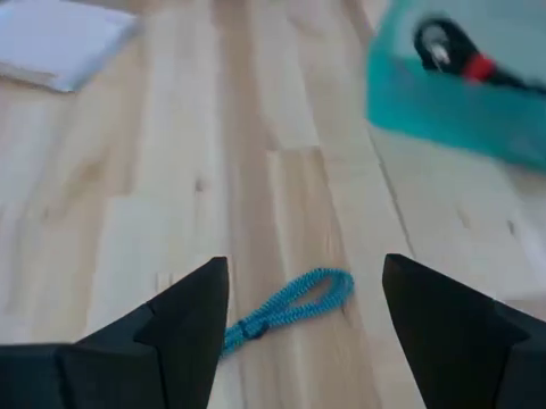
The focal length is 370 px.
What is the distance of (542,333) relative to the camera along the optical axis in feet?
0.199

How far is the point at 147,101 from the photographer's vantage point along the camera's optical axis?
35.0cm

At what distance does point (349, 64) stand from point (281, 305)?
257mm

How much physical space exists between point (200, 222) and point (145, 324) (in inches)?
8.33

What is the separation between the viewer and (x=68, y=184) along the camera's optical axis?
298 millimetres

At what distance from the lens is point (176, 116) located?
337 mm

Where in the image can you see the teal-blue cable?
(288, 307)

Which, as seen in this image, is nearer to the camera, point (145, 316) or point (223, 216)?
point (145, 316)

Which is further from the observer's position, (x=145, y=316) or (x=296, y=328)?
(x=296, y=328)

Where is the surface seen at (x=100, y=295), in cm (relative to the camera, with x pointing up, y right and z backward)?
(-6.2, -11.6, -24.5)

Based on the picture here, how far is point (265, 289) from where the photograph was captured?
0.243 meters

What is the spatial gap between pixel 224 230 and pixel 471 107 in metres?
0.202

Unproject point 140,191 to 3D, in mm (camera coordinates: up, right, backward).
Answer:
(10, -105, -292)

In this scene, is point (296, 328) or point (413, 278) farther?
point (296, 328)

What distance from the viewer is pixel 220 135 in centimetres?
32.2

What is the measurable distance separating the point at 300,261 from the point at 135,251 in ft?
0.386

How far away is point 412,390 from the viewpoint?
0.680ft

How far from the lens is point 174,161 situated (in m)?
0.307
